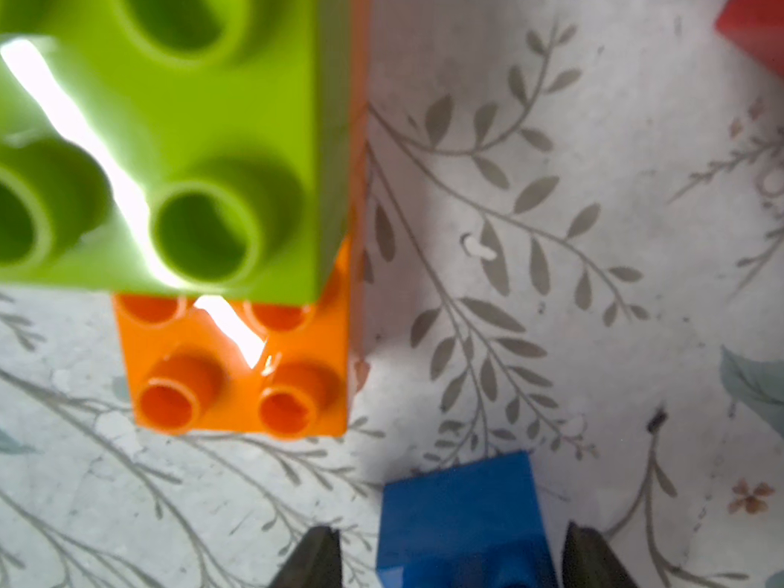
In this photo, which way must the lime green brick @ column 117, row 69 travel vertically to reach the orange brick @ column 237, row 370: up or down?
Answer:
Down.
Relative to where the orange brick @ column 237, row 370 is, is the lime green brick @ column 117, row 69 farther from the lens or closer to it?
Answer:
Closer.
Horizontal centring check: should the lime green brick @ column 117, row 69 move left or right, with the camera held still?
Answer:
Right.
In the picture, does the orange brick @ column 237, row 370 sit to the left or to the right of the jaws of the gripper?
Answer:
Left.
